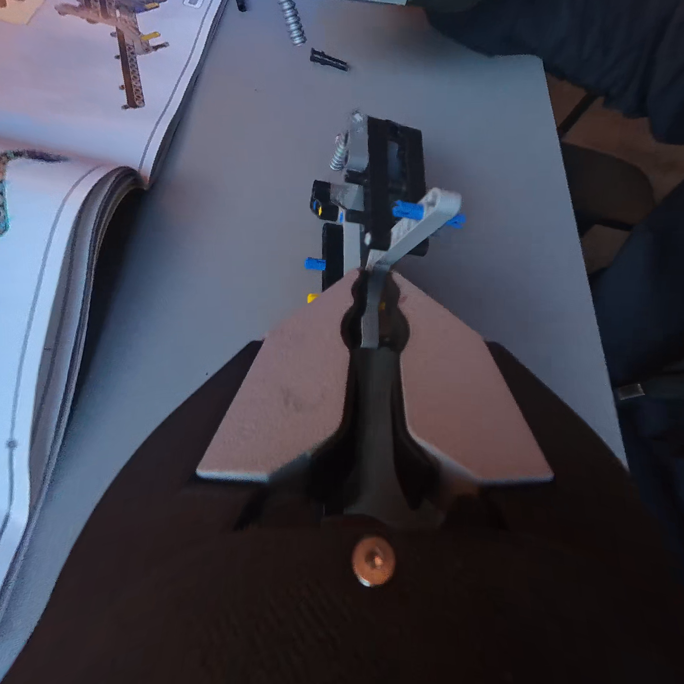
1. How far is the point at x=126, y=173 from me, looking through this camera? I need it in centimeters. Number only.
15.5
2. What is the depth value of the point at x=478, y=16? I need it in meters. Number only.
0.257
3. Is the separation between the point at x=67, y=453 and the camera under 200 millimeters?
Yes
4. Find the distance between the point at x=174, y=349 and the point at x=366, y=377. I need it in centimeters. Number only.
8.2
